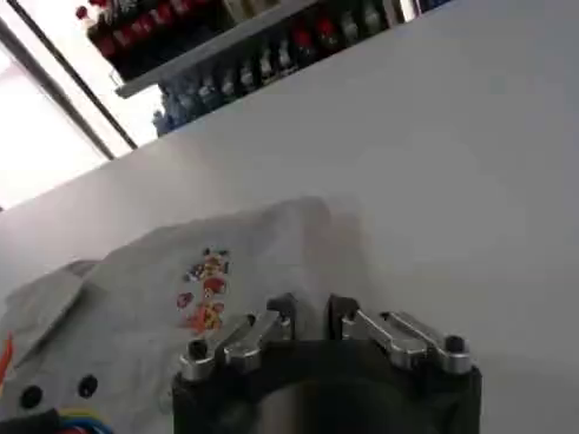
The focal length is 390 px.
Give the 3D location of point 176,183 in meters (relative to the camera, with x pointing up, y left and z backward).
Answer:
(0.038, 0.127, -0.445)

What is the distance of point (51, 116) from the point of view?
2.134m

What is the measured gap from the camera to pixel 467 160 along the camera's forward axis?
26.6 cm

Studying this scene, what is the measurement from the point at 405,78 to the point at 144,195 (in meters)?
0.314

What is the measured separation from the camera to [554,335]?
0.167 m

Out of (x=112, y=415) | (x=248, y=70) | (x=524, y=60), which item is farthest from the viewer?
(x=248, y=70)

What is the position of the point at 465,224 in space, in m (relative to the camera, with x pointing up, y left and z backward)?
(-0.005, -0.105, -0.230)

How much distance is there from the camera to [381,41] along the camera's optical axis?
46.4cm

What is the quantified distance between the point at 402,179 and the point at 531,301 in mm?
126

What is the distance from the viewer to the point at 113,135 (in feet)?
7.154

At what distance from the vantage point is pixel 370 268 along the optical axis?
0.240 meters

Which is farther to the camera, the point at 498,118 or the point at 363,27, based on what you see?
the point at 363,27

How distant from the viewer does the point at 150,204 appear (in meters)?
0.438

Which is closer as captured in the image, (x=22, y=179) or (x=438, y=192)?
(x=438, y=192)

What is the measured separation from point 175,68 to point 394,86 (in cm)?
102.8

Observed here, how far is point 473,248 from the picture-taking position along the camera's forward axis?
0.709 ft

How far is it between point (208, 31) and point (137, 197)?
0.908 metres
